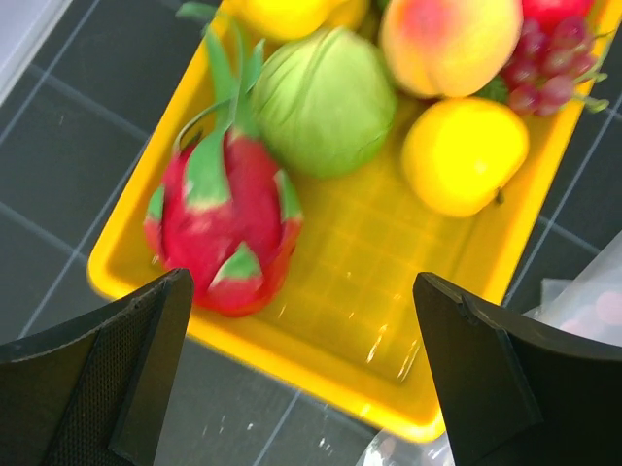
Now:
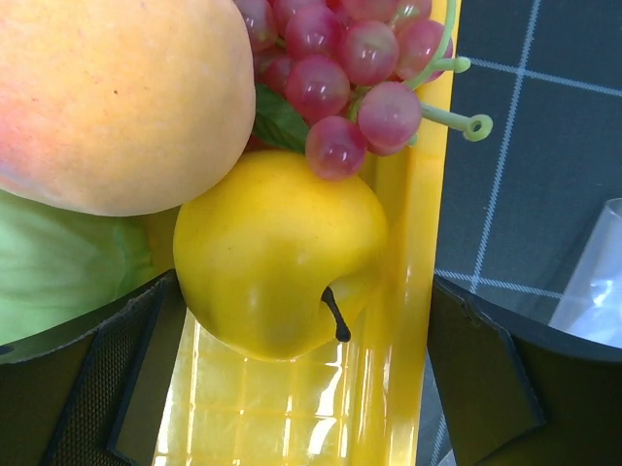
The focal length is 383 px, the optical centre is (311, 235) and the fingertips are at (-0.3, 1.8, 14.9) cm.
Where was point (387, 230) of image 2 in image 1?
[527, 152]
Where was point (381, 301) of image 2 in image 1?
[514, 195]
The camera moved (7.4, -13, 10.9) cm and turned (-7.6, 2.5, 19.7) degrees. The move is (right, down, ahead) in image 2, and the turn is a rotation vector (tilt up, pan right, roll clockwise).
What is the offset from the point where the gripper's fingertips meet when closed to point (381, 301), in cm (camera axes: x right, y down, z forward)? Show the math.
Same point in image 1: (514, 195)
Lens distortion: small
With the camera's turn undone = (514, 195) rotated by (7.6, -2.5, -19.7) degrees = (466, 80)
Disparity in y = 80 - 301 = -221 px
Pixels from centre = 80 - 235 = -155 px
Depth = (focal length * move down - pixels from centre * move ahead) / disparity = (383 * (-13) - (-155) * 10.9) / (-221) = (-4979 - (-1689.5)) / (-221) = -3289.5 / (-221) = 14.9 cm
Right of the camera = (x - centre x) * depth / focal length = (381 - 311) * 14.9 / 383 = 2.7 cm
Down from the camera = (y - centre y) * depth / focal length = (301 - 235) * 14.9 / 383 = 2.6 cm
From the fingertips = (right, down, depth) - fingertips = (2.7, 2.6, 14.9) - (-0.3, 1.8, 14.9) = (3.0, 0.8, 0.0) cm
Between the fingers? maybe
